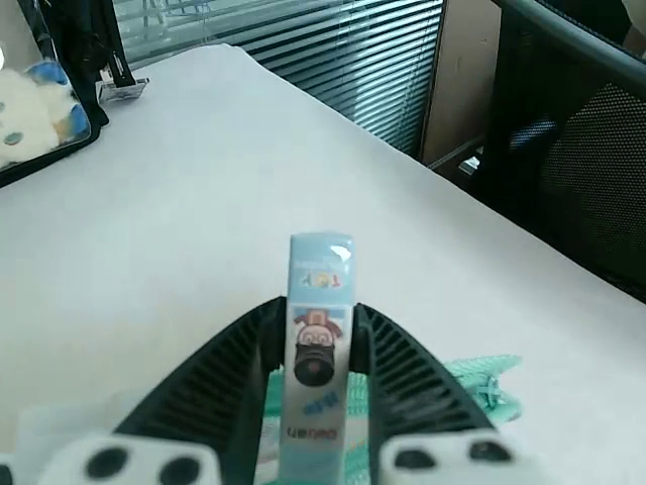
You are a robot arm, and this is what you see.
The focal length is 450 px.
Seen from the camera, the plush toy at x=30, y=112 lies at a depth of 44.9 cm.
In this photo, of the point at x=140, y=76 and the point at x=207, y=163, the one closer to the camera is the point at x=207, y=163.
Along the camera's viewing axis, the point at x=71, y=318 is 37.5 cm out.
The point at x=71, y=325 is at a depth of 37.1 cm.
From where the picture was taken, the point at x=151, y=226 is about 45.2 cm away.
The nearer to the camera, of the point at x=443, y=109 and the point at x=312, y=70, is the point at x=312, y=70.
